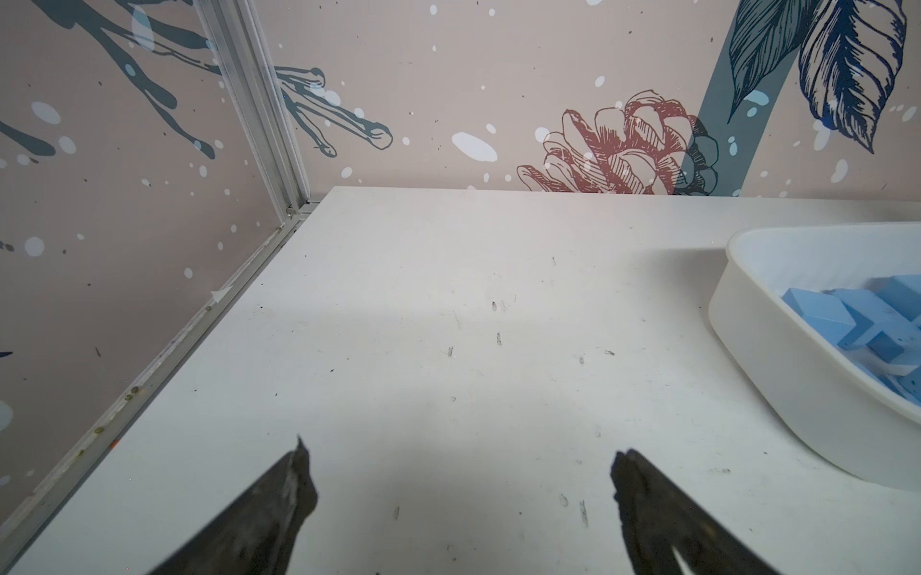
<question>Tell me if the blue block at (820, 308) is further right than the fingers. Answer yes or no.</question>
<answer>Yes</answer>
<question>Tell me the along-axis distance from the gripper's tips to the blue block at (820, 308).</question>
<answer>Looks like 135 millimeters.</answer>
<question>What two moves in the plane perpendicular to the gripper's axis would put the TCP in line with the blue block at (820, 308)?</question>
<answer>It's 260 millimeters to the right and 33 millimeters down.</answer>
